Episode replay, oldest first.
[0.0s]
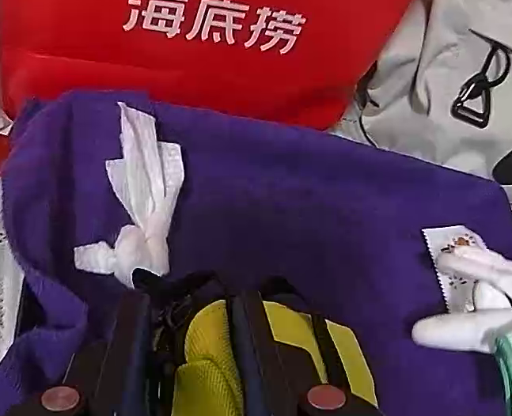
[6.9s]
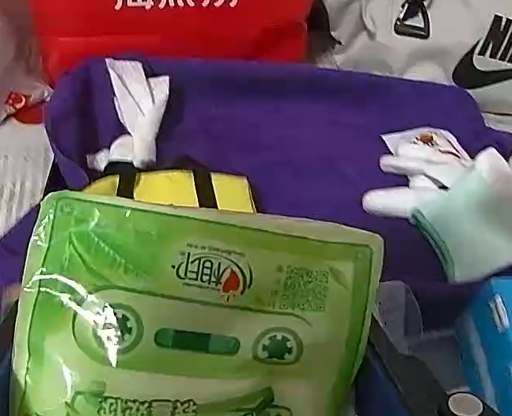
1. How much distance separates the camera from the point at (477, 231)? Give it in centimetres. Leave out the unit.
29.7
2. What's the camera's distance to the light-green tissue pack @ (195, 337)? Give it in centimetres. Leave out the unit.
9.0
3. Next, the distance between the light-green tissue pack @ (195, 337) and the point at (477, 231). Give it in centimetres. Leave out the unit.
26.0
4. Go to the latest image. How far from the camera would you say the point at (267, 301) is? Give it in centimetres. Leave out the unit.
9.4
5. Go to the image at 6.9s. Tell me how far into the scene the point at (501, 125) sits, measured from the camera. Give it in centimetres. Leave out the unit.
43.8
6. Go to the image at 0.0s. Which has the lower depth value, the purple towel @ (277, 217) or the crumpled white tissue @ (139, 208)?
crumpled white tissue
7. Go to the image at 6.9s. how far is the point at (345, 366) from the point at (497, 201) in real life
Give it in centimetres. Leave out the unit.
24.7
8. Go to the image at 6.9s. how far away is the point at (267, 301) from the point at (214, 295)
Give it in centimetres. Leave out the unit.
1.0
